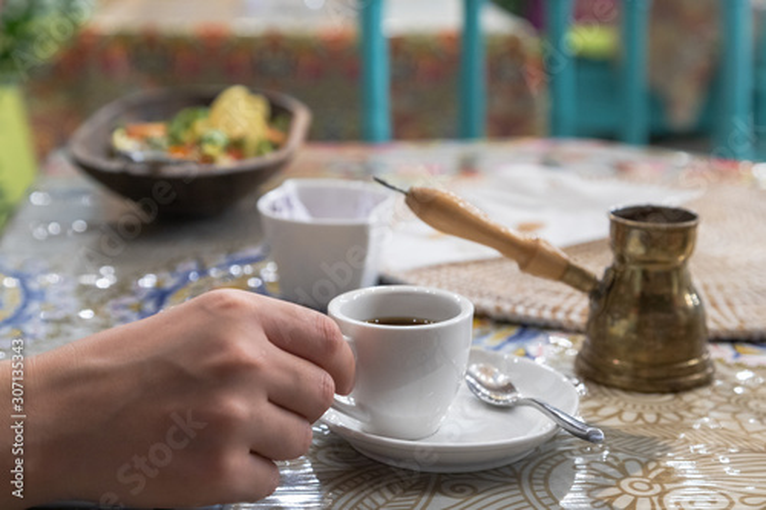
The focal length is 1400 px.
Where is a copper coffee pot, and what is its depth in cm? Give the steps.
Location: (621, 300)
Endpoints: (376, 178), (707, 346)
Size in pixels = √((707 - 376)² + (346 - 178)²) = 371 px
Actual size ≈ 18.6 cm
Distance = focal length × actual size / size in pixels = 1400 × 18.6 / 371 = 70.2 cm
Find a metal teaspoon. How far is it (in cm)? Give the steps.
Location: (510, 397)
Endpoints: (466, 372), (602, 440)
Size in pixels = √((602 - 466)² + (440 - 372)²) = 152 px
Actual size ≈ 7.3 cm
Distance = focal length × actual size / size in pixels = 1400 × 7.3 / 152 = 67.2 cm
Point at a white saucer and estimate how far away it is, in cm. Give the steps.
Location: (471, 423)
Endpoints: (357, 451), (578, 395)
Size in pixels = √((578 - 357)² + (451 - 395)²) = 228 px
Actual size ≈ 10.4 cm
Distance = focal length × actual size / size in pixels = 1400 × 10.4 / 228 = 63.9 cm
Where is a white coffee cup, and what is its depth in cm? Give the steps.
Location: (403, 357)
Endpoints: (397, 437), (409, 287)
Size in pixels = √((409 - 397)² + (437 - 287)²) = 150 px
Actual size ≈ 6.7 cm
Distance = focal length × actual size / size in pixels = 1400 × 6.7 / 150 = 62.5 cm
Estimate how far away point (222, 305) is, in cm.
58.4
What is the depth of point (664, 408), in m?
0.683
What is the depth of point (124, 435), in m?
0.568
